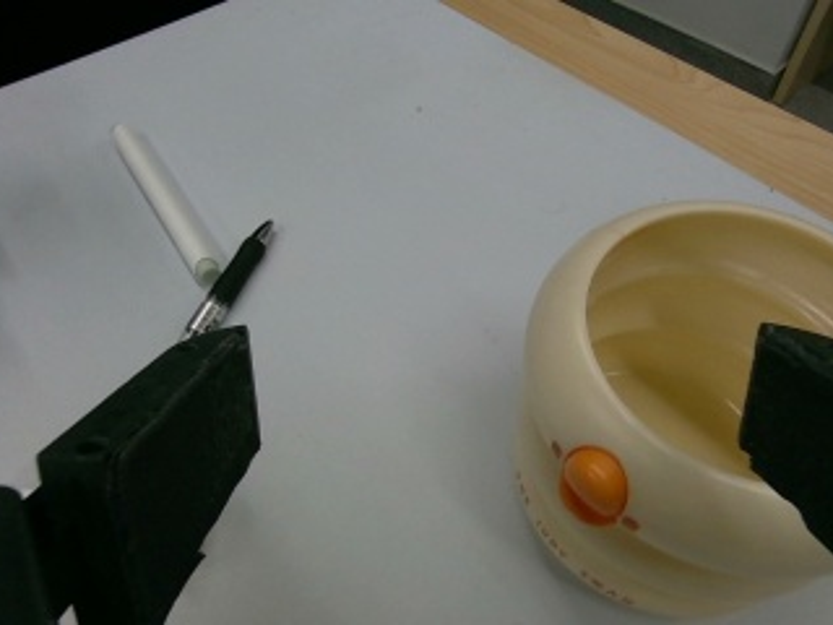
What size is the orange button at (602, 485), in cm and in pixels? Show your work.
Physical span ≈ 1.5 cm
Edges: (560, 485), (626, 485)
Span in the image = 626 - 560 = 66 px
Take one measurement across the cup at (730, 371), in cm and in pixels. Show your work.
Physical span ≈ 12.5 cm
Edges: (583, 579), (828, 233)
Span in the image = √((828 - 583)² + (579 - 233)²) = 424 px
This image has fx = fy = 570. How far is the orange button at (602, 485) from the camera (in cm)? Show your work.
Distance = focal length · physical span / span in the image = 570 · 1.5 / 66 = 13.0 cm
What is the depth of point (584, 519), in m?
0.132
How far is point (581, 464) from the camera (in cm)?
12.5
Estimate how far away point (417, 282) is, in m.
0.273
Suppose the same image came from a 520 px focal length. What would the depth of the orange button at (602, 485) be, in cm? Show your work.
Distance = focal length · physical span / span in the image = 520 · 1.5 / 66 = 11.8 cm
